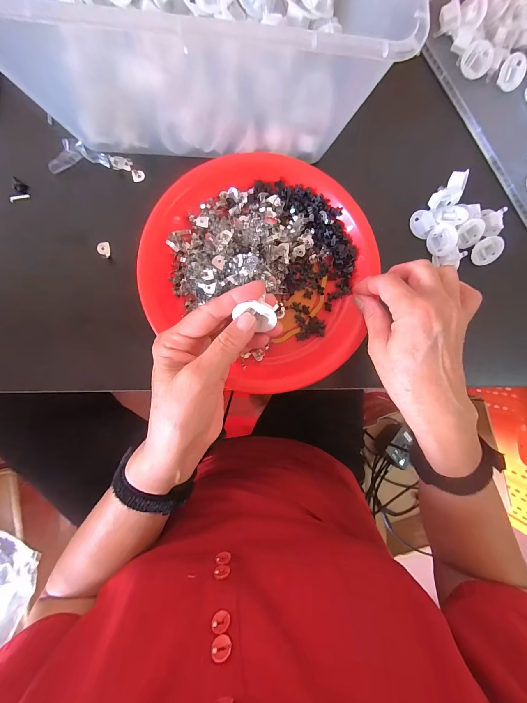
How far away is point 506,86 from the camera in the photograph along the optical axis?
0.31 metres

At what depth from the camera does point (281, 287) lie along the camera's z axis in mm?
288

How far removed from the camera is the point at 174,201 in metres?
0.27

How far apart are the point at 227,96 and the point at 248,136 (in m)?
0.04

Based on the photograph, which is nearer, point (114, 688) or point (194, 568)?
point (114, 688)

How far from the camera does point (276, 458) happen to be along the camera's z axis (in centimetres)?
37.4

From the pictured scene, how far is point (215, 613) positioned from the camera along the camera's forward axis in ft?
0.69

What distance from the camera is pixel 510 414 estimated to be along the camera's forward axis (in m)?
0.87

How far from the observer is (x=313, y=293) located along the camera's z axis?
0.973ft

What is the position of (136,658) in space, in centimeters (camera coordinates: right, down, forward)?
(-7.8, 19.1, 19.1)

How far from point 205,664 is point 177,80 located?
445 millimetres

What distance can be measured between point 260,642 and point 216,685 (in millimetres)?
31

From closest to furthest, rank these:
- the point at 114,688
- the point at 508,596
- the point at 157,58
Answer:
the point at 114,688
the point at 508,596
the point at 157,58

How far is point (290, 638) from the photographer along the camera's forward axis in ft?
0.63

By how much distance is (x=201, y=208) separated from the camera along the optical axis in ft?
0.93

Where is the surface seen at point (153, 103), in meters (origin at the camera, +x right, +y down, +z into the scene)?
(-0.101, -0.232, 0.259)

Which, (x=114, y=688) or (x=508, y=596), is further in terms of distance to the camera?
(x=508, y=596)

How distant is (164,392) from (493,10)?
539 millimetres

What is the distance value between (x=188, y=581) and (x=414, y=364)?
0.791 feet

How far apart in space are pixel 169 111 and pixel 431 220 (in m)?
0.29

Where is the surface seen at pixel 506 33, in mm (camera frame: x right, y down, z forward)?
(279, -364, 295)

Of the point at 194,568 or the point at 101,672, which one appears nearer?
the point at 101,672

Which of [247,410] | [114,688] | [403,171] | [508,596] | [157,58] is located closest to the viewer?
[114,688]
